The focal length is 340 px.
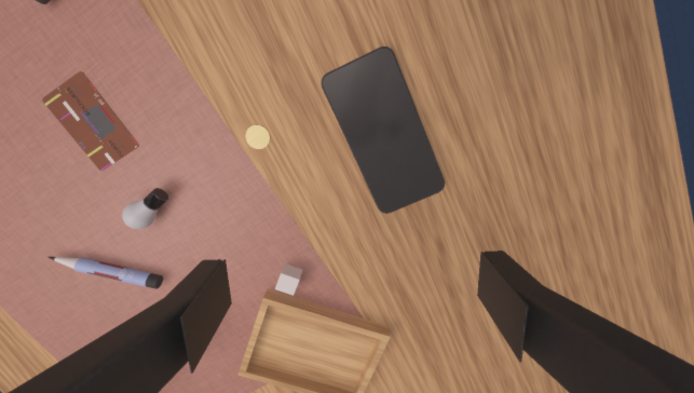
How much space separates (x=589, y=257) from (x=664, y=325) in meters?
0.142

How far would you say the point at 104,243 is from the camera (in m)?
0.391

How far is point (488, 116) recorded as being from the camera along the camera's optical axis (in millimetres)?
334

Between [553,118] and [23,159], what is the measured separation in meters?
0.549

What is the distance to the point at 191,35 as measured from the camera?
0.319 m

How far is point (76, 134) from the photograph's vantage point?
352 mm

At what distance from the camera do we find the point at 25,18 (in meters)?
0.319

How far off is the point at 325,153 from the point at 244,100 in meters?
0.095

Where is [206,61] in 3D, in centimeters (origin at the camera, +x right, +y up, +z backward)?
(-13.5, 13.1, -32.6)

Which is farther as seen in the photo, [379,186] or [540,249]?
[540,249]

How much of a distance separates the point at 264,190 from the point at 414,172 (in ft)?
0.526

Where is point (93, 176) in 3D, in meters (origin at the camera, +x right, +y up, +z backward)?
(-0.269, 0.022, -0.366)

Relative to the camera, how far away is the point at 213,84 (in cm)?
33.3

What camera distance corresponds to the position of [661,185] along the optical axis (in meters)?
0.351

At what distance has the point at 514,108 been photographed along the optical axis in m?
0.331

